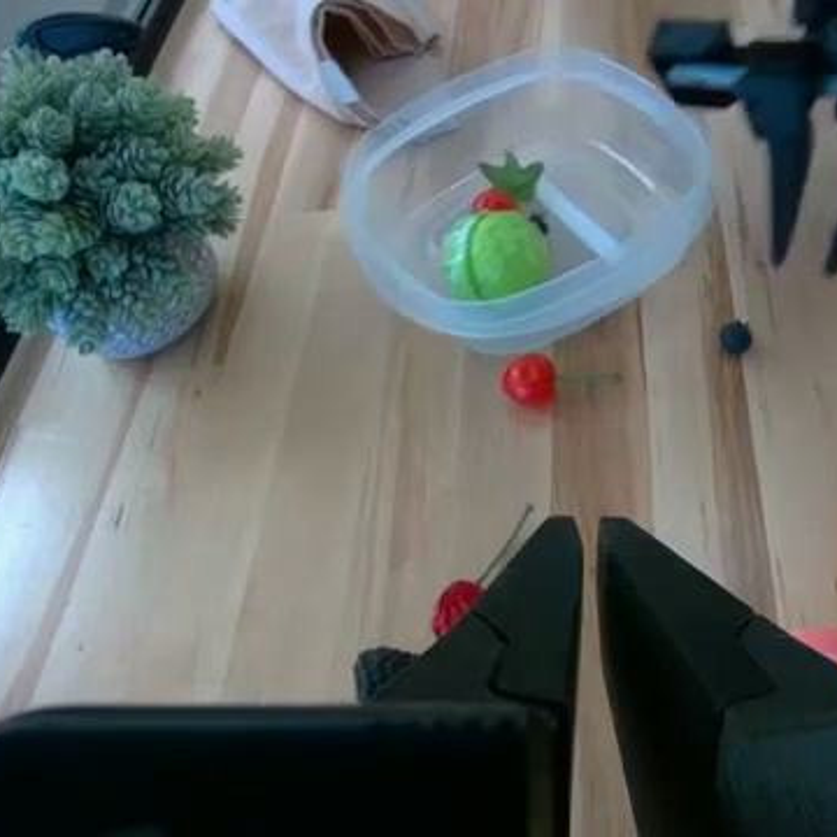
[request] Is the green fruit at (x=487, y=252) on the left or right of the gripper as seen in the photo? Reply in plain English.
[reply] Pretty sure it's left.
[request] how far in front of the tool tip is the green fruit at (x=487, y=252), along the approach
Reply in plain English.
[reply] 267 mm along the approach axis.
